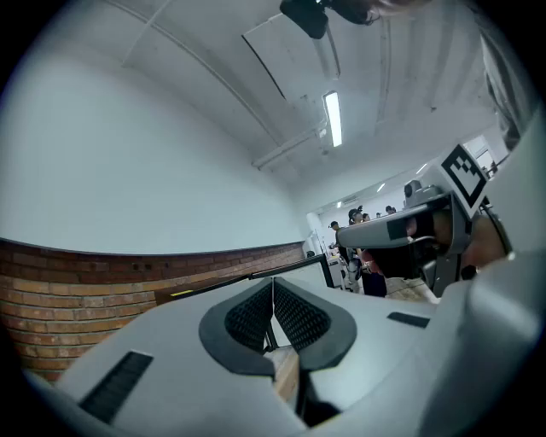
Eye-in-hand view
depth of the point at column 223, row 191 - 45.6 in
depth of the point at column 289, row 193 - 130.3 in
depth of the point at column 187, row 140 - 35.7 in
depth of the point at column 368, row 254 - 5.0 in
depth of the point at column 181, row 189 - 30.1 in
